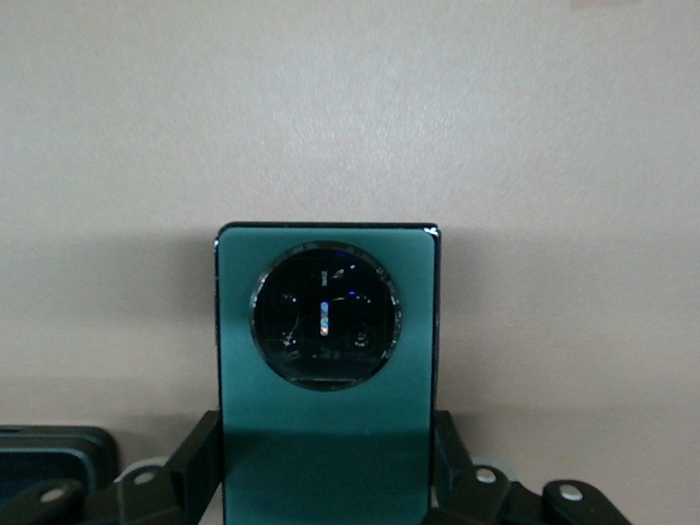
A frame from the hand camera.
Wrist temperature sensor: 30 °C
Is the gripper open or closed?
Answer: The gripper is partly open, with its jaws on either side of an object.
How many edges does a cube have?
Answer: A cube has 12 edges.
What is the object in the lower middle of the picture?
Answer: It looks like a teal-green phone with a big round camera module on its back.
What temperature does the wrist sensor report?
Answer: The wrist sensor reports 30 °C.
What's the distance to the spot at (90, 457) from the camera position? Report lengths in cm. Return JSON.
Answer: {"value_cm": 14.4}
Checking: how far is the dark flat slab @ (49, 454) from my camera right now? Report lengths in cm. Return JSON.
Answer: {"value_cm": 14.3}
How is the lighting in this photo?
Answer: Rather dim, with soft shadows.
